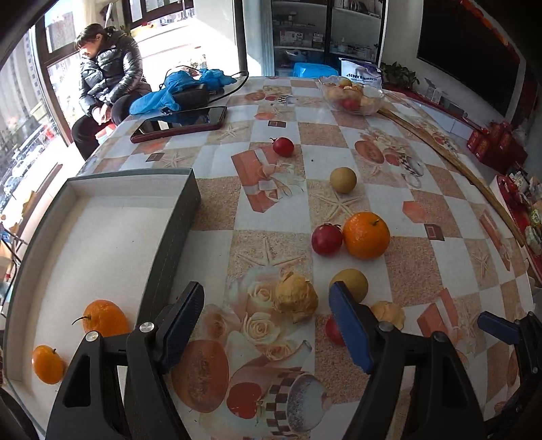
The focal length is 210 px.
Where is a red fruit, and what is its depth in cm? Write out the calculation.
Pixel: (326, 239)
Edges: (327, 222), (327, 256)
Span in pixels = 256 - 222 = 34 px
Actual span ≈ 2.4 cm
Depth = focal length × actual span / span in pixels = 210 × 2.4 / 34 = 14.8 cm
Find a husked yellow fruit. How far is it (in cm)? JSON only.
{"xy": [296, 300], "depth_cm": 11.4}
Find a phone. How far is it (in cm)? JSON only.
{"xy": [179, 124], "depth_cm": 27.6}
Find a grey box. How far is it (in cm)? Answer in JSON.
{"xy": [175, 217], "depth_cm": 14.2}
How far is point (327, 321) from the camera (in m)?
0.128
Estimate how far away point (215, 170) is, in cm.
21.5
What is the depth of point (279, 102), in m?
0.324
